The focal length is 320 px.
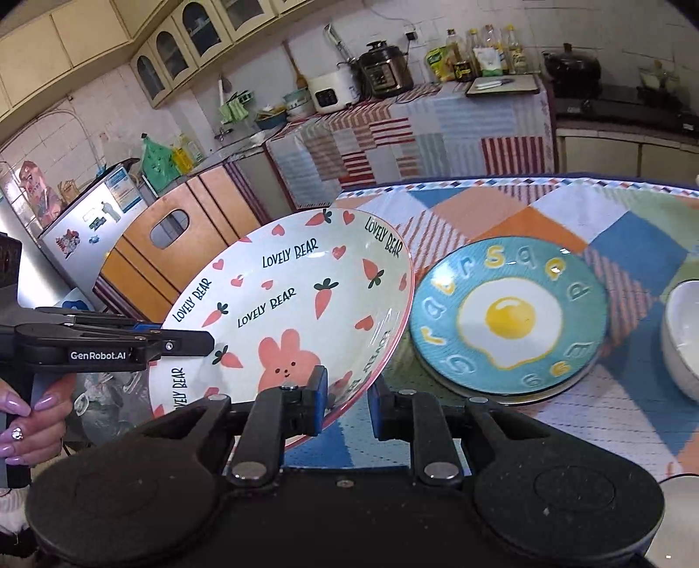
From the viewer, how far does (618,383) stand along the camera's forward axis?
0.667 feet

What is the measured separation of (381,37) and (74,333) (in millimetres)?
1716

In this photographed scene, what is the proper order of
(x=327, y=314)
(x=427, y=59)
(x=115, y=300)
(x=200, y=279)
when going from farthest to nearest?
(x=427, y=59) → (x=115, y=300) → (x=200, y=279) → (x=327, y=314)

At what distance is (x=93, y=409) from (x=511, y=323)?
1.667 meters

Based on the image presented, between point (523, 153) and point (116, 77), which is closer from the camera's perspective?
point (523, 153)

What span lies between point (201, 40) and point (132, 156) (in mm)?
941

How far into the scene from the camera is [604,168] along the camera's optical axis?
83.6cm

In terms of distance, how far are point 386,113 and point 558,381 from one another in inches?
48.75

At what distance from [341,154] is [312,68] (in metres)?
0.647

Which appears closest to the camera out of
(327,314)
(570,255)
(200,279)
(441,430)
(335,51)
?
(441,430)

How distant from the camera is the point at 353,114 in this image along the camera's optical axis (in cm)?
122.7

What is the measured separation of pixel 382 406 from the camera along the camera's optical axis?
97mm

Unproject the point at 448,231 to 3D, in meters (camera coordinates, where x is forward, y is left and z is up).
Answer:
(0.444, -0.150, 0.104)

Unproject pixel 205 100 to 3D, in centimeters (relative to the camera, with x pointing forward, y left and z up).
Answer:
(188.3, 100.5, 148.3)

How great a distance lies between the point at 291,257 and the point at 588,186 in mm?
484

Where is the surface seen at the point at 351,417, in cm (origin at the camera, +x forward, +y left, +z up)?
(30.2, -0.8, -10.9)

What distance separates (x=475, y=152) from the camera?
3.579ft

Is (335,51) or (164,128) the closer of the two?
(335,51)

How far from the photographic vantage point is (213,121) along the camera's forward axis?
2007 millimetres

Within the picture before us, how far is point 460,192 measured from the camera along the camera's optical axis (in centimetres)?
50.3

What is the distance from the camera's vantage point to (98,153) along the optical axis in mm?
1556

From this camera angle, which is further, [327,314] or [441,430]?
[327,314]

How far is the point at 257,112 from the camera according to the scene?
1.797 meters
